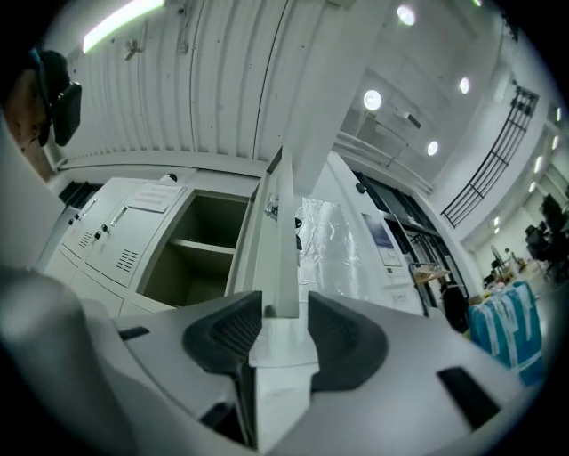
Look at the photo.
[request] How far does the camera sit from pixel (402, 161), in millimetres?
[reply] 2796 millimetres.
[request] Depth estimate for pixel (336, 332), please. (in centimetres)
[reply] 6.7 centimetres.
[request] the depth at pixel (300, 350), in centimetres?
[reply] 22.4 centimetres.
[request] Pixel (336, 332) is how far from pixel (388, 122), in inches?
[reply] 159.5 inches.
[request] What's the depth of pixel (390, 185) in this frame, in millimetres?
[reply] 3058 millimetres.
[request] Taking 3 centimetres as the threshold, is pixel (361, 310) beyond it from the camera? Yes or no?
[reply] Yes.
